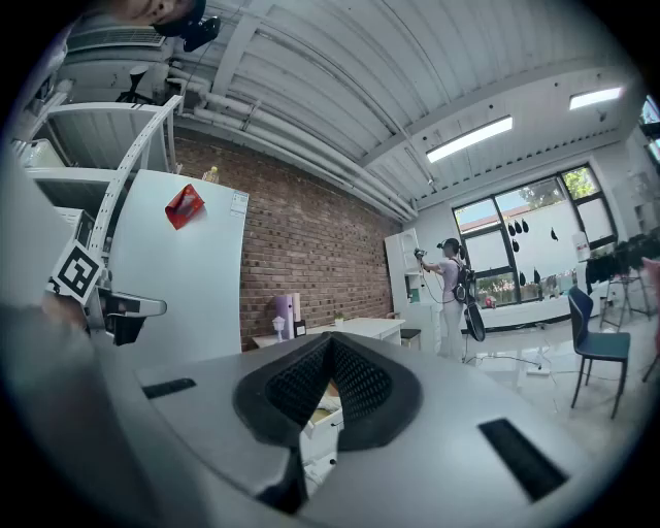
(1) Which one is less deep in the scene, the spot at <424, 298> or the spot at <289, 316>?
Solution: The spot at <289, 316>
(2) Which one is less deep in the scene, the spot at <282, 149> or the spot at <330, 190>?
Solution: The spot at <282, 149>
(3) Which one is less deep in the scene, the spot at <236, 191> or the spot at <458, 178>?
Solution: The spot at <236, 191>
(4) Next, the distance between the spot at <289, 316> and the spot at <236, 191>. Report lengths in meters. Roughly is fine.
Solution: 0.8 meters
(5) How far does the spot at <282, 149> sit from the spot at <353, 185>? Report lengths in meters. Roughly is fine.
Solution: 1.1 meters
(6) Is the spot at <353, 185> out past 3 meters from the camera?
Solution: No
(7) In three-dimensional space, how far apart are the spot at <458, 178> and the spot at <424, 298>? Report lengths in meters. Roughly is fine.
Solution: 2.5 meters
